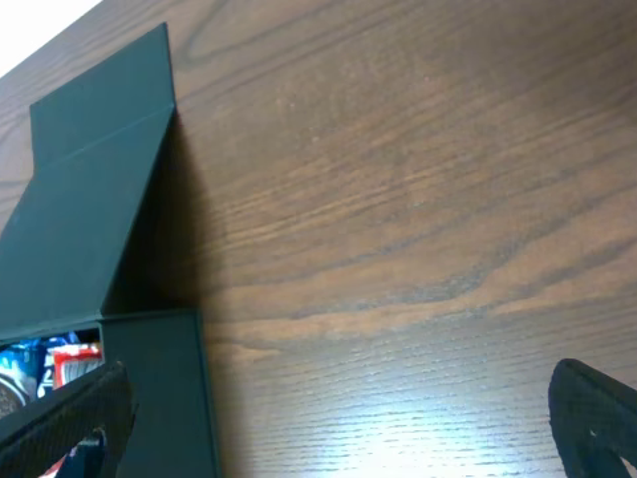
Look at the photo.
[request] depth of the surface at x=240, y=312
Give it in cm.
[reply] 31.0
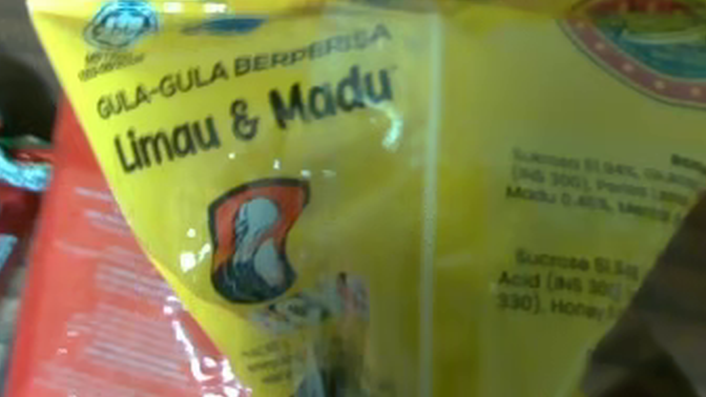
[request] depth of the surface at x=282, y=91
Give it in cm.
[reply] 8.6
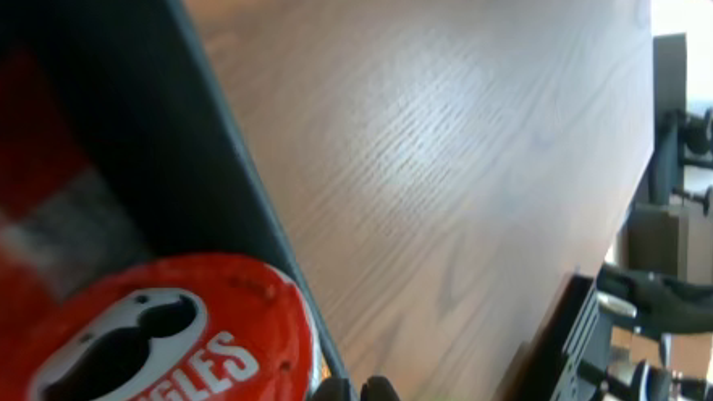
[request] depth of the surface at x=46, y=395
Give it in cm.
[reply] 9.6
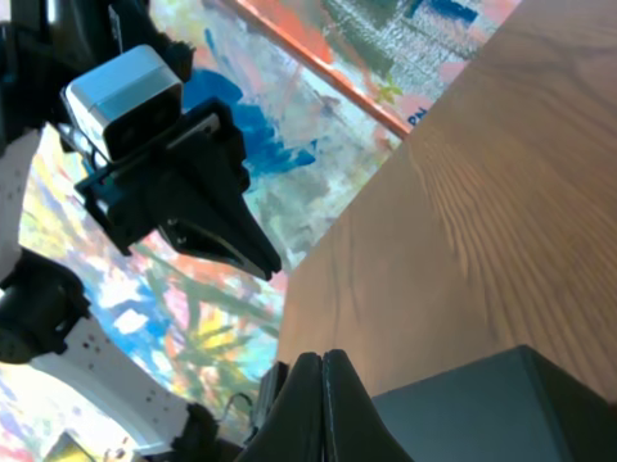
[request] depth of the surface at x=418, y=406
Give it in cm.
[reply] 28.9
